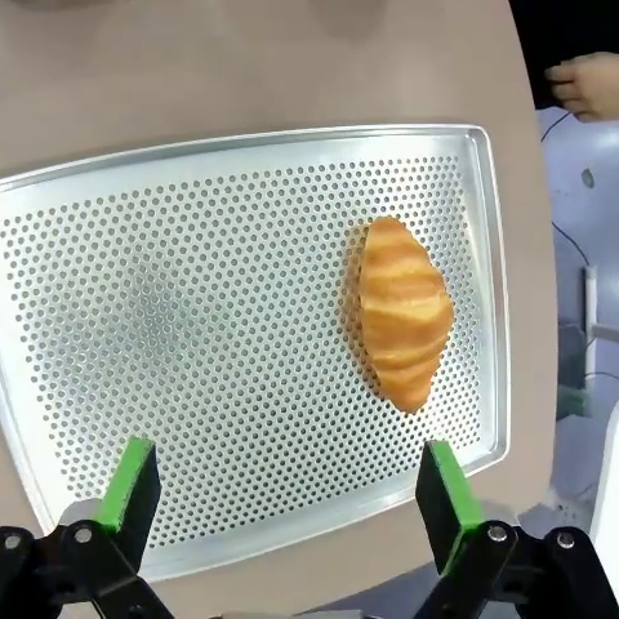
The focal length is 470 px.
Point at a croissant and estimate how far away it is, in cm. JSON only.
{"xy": [405, 299], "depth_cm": 30.3}
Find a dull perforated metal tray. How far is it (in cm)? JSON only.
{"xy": [159, 290], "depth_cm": 30.0}
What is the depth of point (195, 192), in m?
0.296
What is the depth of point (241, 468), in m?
0.332
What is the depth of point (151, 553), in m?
0.320
